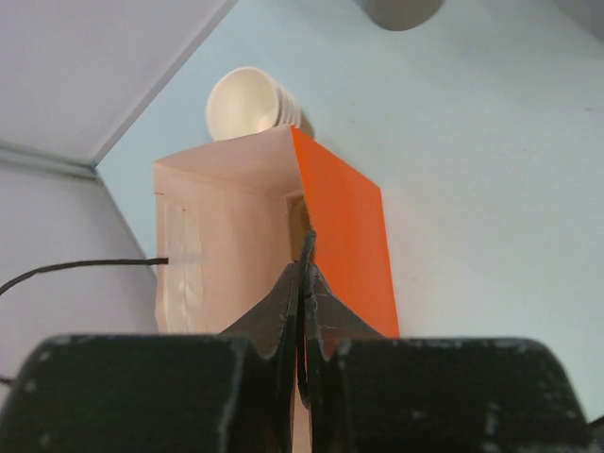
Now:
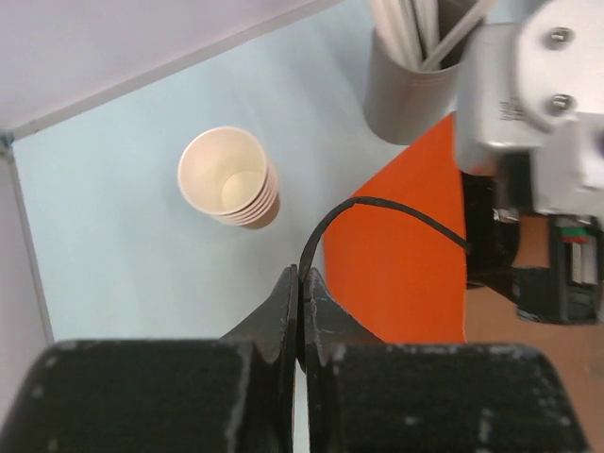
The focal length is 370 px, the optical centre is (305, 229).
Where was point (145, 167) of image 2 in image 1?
[195, 145]
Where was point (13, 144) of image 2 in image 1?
[98, 167]
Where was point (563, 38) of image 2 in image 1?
out of view
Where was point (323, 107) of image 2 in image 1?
[326, 25]
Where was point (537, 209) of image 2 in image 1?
moved
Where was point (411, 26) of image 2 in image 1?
out of view
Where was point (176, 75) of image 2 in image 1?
[194, 57]
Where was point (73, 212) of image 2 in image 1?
[154, 204]
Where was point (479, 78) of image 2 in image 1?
out of view
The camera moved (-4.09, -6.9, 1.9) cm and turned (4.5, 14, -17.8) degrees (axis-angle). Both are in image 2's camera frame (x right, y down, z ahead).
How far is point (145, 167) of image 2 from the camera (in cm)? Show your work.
Same point in image 1: (195, 145)
Lens distortion: small
Corrected for the turn = (195, 145) rotated by (-4.5, -14, 17.8) degrees = (122, 121)
Parallax in y = 121 − 167 = -46 px
Pixels from centre = 121 − 229 = -108 px
Depth = (focal length × move down − pixels from centre × move ahead) / parallax = (370 × (-6.9) − (-108) × 1.9) / (-46) = (-2553 − (-205.2)) / (-46) = -2347.8 / (-46) = 51.0 cm
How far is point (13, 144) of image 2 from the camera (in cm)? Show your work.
Same point in image 1: (98, 167)
Lens distortion: small
Corrected for the turn = (98, 167) rotated by (-4.5, -14, 17.8) degrees = (-3, 102)
Parallax in y = 102 − 144 = -42 px
Pixels from centre = 102 − 229 = -127 px
Depth = (focal length × move down − pixels from centre × move ahead) / parallax = (370 × (-6.9) − (-127) × 1.9) / (-42) = (-2553 − (-241.3)) / (-42) = -2311.7 / (-42) = 55.0 cm
